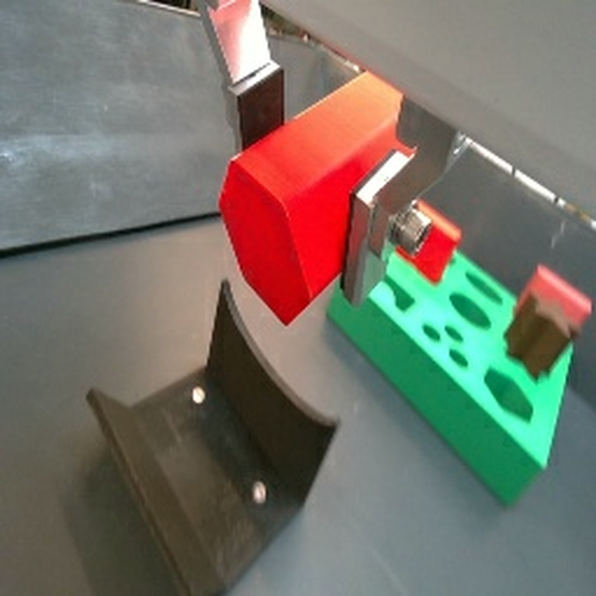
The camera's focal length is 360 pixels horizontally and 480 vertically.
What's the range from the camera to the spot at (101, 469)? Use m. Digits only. 0.240
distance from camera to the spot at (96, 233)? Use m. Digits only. 0.374
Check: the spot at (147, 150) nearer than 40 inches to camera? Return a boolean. True
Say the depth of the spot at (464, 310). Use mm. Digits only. 458
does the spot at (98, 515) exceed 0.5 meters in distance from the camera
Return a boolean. False
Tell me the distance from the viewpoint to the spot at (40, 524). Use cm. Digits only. 21.0
